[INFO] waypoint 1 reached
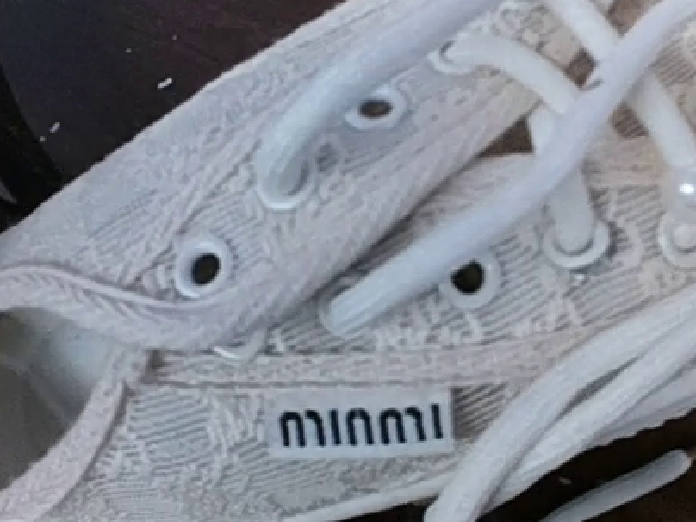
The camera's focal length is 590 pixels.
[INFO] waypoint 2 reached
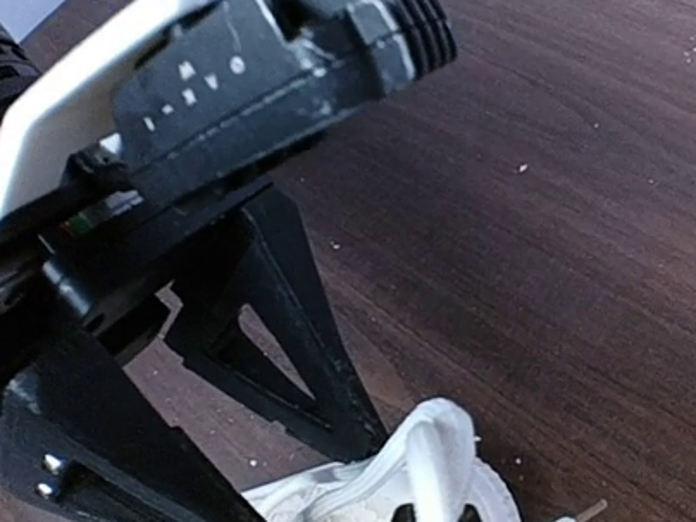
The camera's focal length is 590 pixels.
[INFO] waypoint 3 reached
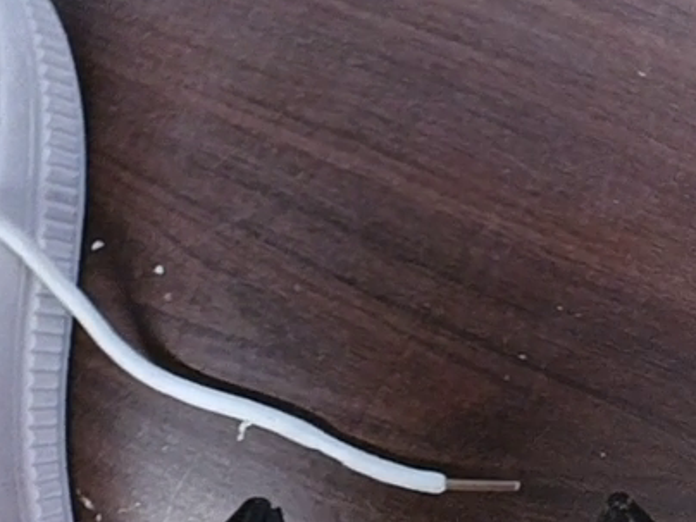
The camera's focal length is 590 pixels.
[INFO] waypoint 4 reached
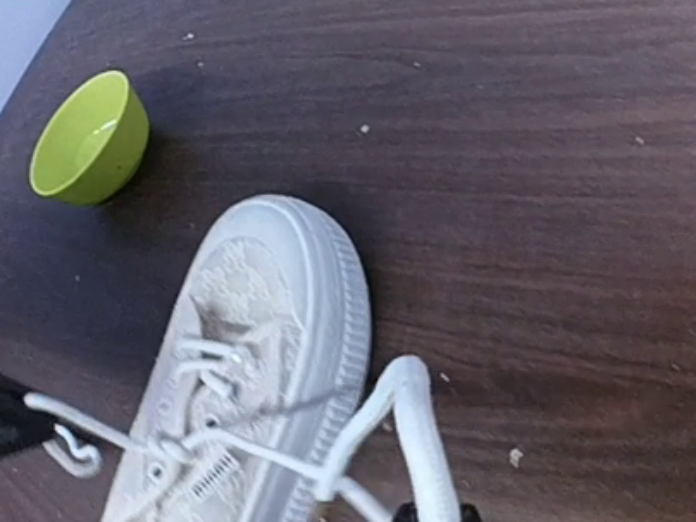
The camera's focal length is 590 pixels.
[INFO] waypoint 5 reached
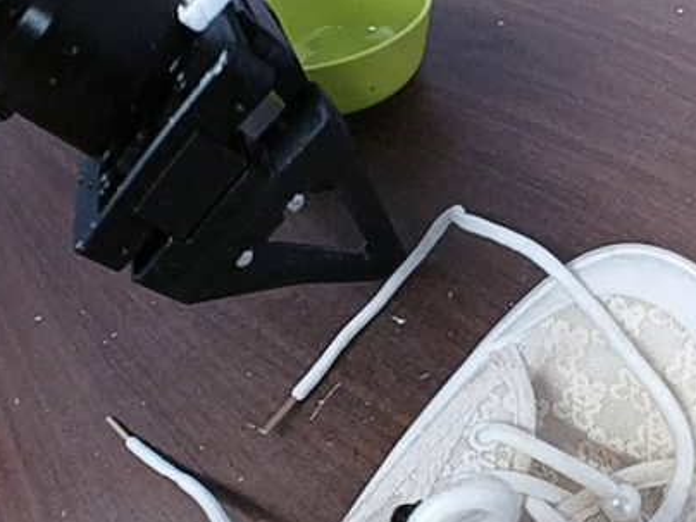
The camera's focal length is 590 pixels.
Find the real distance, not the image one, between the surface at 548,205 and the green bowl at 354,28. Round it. 7 inches
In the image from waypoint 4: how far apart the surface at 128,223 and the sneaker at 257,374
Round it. 9 inches
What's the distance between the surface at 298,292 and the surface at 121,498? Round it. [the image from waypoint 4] 5 inches
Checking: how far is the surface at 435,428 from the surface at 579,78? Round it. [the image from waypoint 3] 4 inches
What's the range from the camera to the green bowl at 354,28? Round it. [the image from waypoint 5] 13 inches
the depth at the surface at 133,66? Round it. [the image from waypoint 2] 3 inches
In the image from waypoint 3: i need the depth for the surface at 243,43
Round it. 7 inches
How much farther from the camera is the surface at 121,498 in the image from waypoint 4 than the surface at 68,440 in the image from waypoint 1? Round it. 6 inches
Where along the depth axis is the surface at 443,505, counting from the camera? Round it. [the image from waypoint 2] 3 inches
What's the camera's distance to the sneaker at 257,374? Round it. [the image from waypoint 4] 10 inches
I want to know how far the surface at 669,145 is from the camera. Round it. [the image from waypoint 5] 10 inches
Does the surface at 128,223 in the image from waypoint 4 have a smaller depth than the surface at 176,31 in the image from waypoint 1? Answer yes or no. no
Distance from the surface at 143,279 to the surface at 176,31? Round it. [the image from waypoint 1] 5 inches
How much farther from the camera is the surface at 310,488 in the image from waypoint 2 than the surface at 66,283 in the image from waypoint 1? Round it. 6 inches
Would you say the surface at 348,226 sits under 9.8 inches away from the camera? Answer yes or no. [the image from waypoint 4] no
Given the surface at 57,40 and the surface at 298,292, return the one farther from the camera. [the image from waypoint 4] the surface at 57,40
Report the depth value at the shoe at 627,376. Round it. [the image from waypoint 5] 6 inches
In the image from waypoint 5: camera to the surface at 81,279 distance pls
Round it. 12 inches
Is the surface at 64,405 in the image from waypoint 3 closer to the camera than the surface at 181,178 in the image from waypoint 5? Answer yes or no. no
